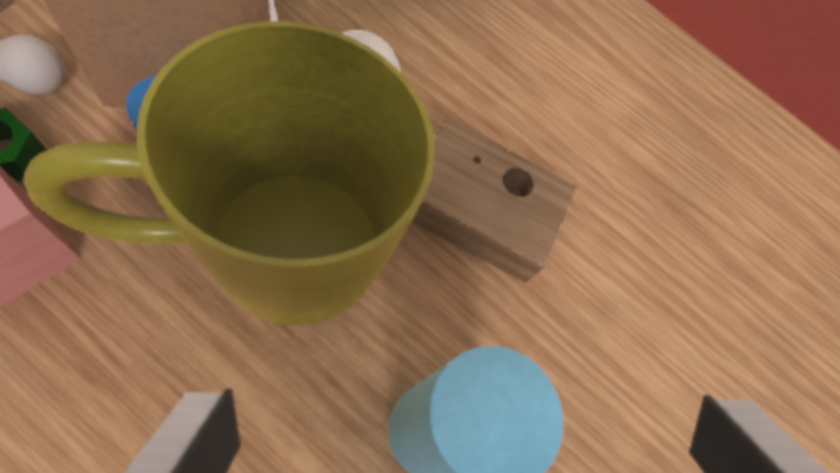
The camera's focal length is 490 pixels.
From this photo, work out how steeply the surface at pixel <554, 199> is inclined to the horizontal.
0 deg

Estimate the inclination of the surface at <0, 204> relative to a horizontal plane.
0 deg

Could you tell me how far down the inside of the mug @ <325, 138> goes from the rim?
3.1 in

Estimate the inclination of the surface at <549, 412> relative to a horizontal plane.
0 deg

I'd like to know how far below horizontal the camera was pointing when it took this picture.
62 deg

